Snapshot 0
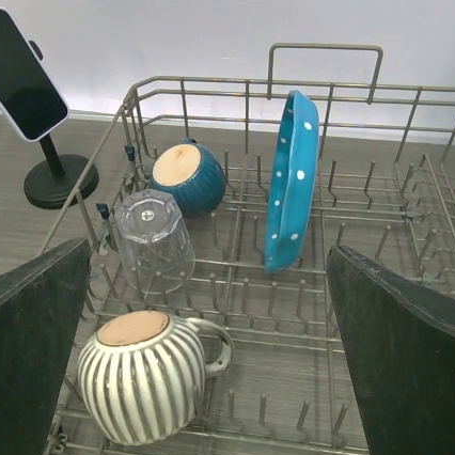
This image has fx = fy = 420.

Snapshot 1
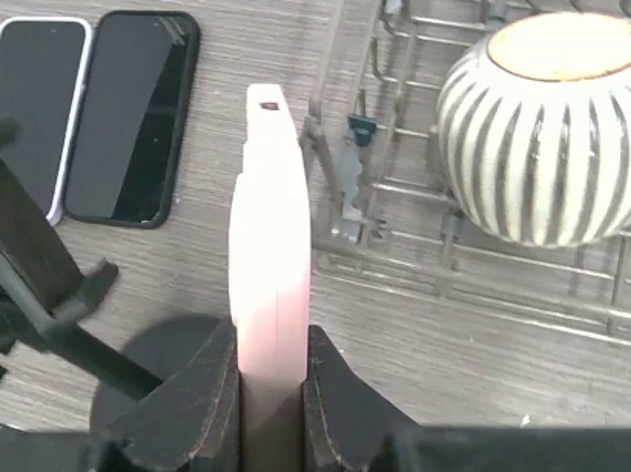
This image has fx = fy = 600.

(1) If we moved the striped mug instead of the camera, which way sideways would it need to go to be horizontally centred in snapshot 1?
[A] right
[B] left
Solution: B
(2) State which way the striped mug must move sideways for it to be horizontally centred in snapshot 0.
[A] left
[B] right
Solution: B
